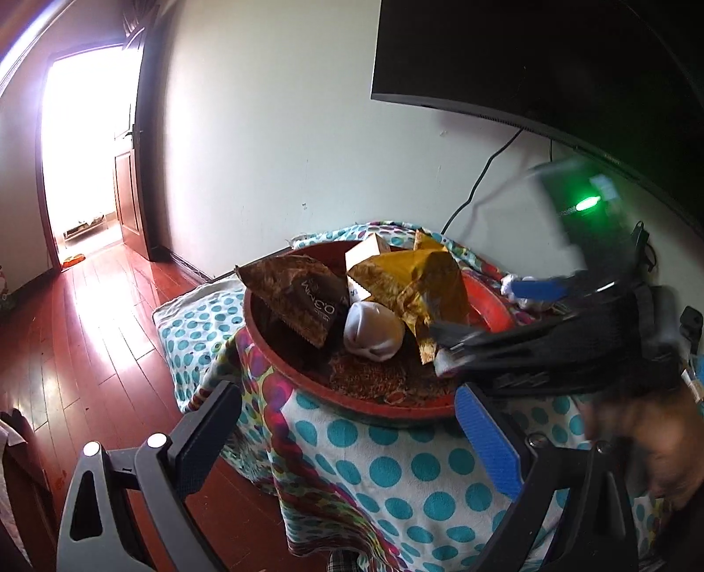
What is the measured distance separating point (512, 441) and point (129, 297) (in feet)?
6.128

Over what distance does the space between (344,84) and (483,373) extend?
743 mm

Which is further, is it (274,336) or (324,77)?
(324,77)

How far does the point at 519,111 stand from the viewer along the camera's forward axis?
30.4cm

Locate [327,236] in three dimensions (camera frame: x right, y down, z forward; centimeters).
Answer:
(-5.5, -17.9, 71.0)

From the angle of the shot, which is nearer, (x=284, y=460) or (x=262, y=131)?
(x=284, y=460)

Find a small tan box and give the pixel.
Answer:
[368, 253]

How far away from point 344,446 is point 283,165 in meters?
0.821

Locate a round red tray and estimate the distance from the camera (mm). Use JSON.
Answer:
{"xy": [440, 412], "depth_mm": 177}

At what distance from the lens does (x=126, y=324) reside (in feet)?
3.549

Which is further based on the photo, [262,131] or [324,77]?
[262,131]

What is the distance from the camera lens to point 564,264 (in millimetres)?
449

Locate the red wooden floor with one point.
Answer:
(88, 330)

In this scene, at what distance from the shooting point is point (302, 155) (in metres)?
0.709

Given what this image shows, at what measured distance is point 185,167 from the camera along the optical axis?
1.100 m

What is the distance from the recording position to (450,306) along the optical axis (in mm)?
252

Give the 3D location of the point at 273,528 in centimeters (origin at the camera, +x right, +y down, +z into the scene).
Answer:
(-19.6, 58.8, 50.7)

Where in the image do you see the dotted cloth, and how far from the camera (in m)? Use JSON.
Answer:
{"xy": [396, 475], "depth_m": 0.171}

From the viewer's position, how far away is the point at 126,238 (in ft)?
6.041

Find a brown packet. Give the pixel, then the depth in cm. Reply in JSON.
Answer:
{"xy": [299, 299], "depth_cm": 26.7}

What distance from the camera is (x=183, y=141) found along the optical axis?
103.3cm

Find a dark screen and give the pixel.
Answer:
(550, 57)

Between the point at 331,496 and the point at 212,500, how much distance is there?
0.568m
